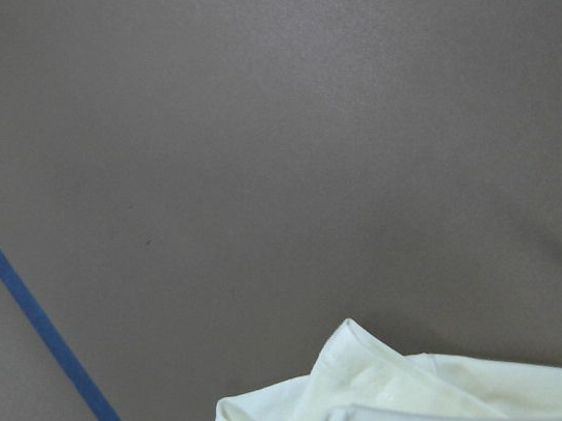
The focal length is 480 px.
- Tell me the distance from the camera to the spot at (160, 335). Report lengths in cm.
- 23.5 cm
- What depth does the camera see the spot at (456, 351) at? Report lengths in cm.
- 20.0 cm
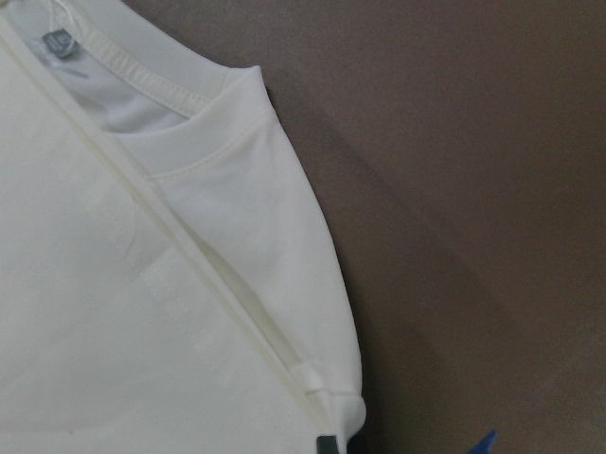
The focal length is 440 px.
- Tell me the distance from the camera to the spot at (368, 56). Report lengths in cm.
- 19.5 cm
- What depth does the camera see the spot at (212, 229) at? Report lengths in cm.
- 19.5 cm
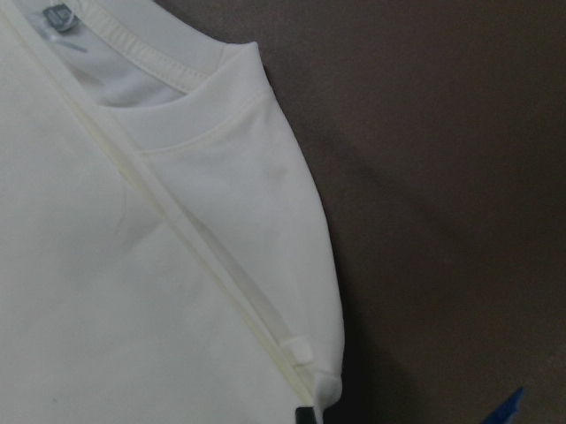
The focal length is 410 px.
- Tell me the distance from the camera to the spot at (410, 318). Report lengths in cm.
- 16.9 cm
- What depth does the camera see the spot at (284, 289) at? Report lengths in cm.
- 17.2 cm
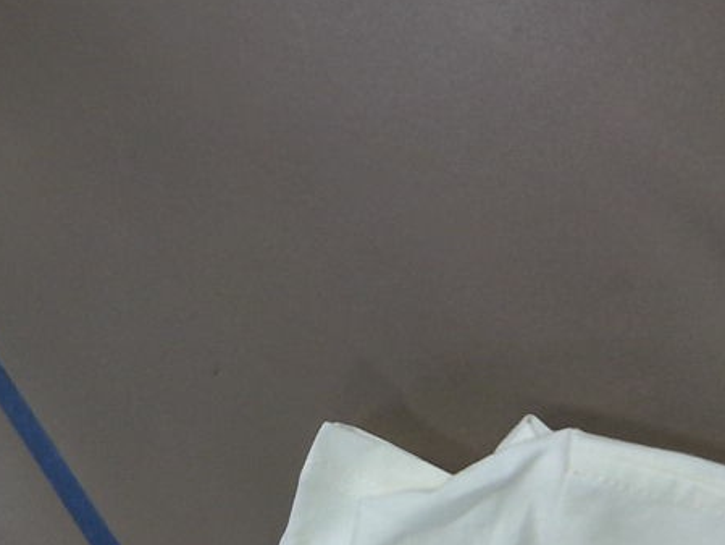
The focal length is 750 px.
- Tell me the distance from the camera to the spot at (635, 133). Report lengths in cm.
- 22.7 cm
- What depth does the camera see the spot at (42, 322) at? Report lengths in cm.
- 28.8 cm
